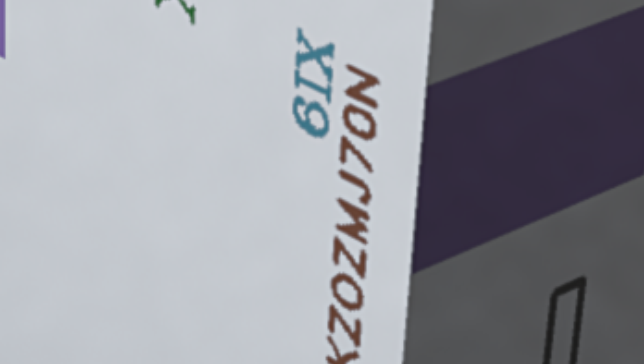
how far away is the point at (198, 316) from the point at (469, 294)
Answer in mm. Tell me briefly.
Best guess: 41 millimeters.
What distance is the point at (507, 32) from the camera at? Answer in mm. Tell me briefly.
It's about 304 millimeters away.
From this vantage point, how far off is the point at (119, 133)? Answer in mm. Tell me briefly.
The camera is 341 millimeters from the point at (119, 133).
